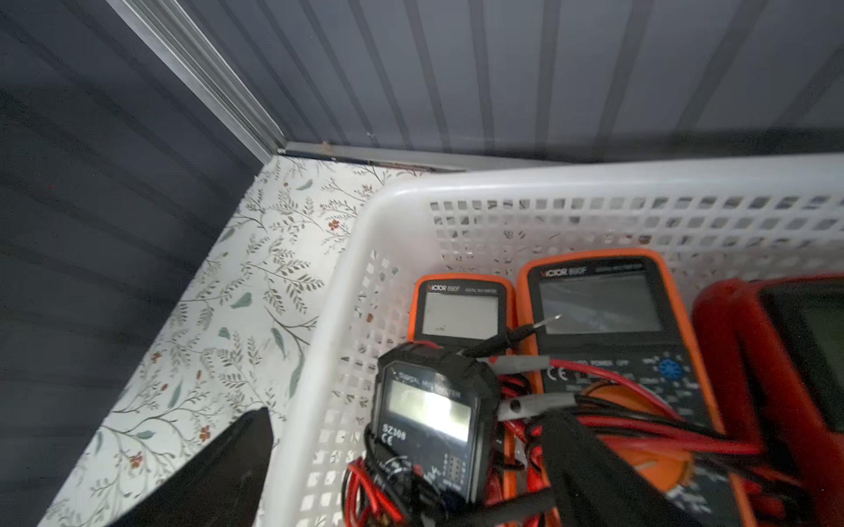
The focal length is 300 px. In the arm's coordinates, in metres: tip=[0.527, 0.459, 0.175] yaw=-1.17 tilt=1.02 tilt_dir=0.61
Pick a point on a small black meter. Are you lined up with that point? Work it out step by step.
Small black meter: at (438, 396)
Where the gripper would land if lowered straight down: (449, 433)
Gap right in the picture ≈ -0.004 m
Gap up in the picture ≈ 0.015 m
Picture right, in the arm's axes = (cos(yaw), sin(yaw)) = (cos(-1.17), sin(-1.17)) = (0.390, -0.921)
Picture up, in the arm's axes = (-sin(yaw), cos(yaw)) = (0.921, 0.390)
Move = gap right × picture right + gap up × picture up = -0.004 × (0.390, -0.921) + 0.015 × (0.921, 0.390) = (0.012, 0.010) m
Goal = tip + move = (0.527, 0.459) + (0.012, 0.010) = (0.539, 0.469) m
Distance to move = √(0.012² + 0.010²) = 0.016 m
Lined up (within 0.02 m)? 0.016 < 0.02, so yes
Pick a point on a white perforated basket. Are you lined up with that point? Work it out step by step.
White perforated basket: at (748, 218)
Where the gripper would land if lowered straight down: (449, 433)
Gap right in the picture ≈ 0.177 m
Gap up in the picture ≈ 0.104 m
Picture right, in the arm's axes = (cos(yaw), sin(yaw)) = (cos(-1.17), sin(-1.17)) = (0.390, -0.921)
Picture up, in the arm's axes = (-sin(yaw), cos(yaw)) = (0.921, 0.390)
Move = gap right × picture right + gap up × picture up = 0.177 × (0.390, -0.921) + 0.104 × (0.921, 0.390) = (0.165, -0.122) m
Goal = tip + move = (0.527, 0.459) + (0.165, -0.122) = (0.692, 0.337) m
Distance to move = √(0.165² + (-0.122)²) = 0.205 m
Lined up (within 0.02 m)? 0.205 ≥ 0.02, so no
